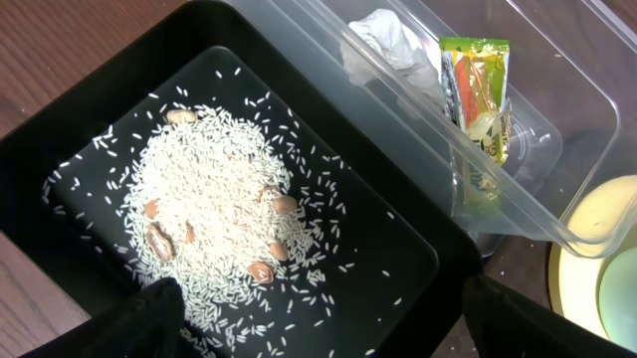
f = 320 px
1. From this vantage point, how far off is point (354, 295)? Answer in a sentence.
It's 0.235 m away.
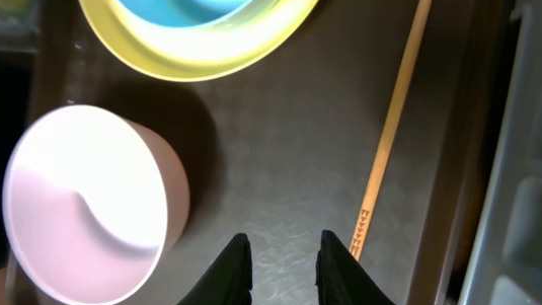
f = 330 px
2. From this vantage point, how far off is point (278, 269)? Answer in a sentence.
It's 0.214 m away.
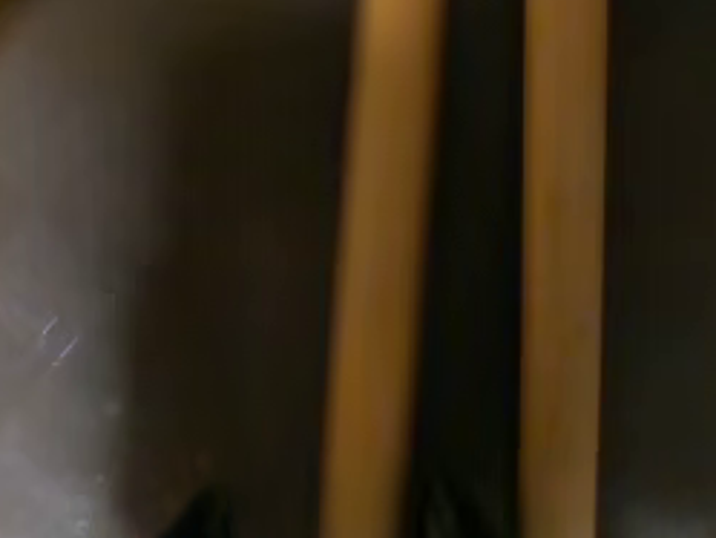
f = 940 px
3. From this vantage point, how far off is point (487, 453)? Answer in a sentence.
It's 0.098 m away.
